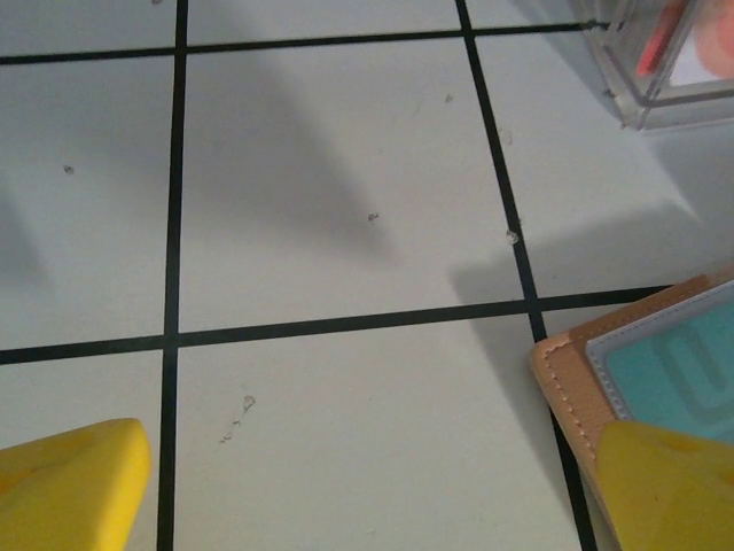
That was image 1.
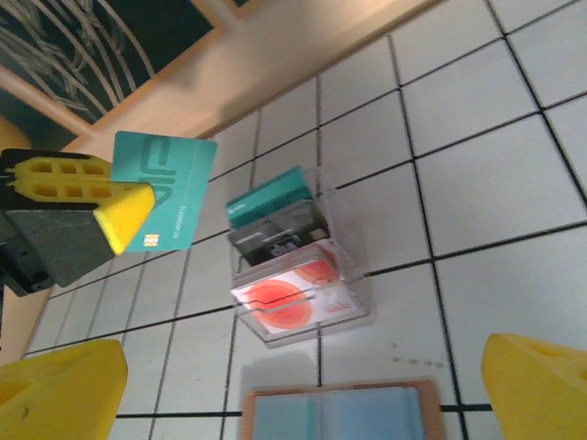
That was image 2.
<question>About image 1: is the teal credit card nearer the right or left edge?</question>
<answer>Right.</answer>
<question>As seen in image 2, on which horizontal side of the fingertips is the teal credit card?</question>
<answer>Left.</answer>
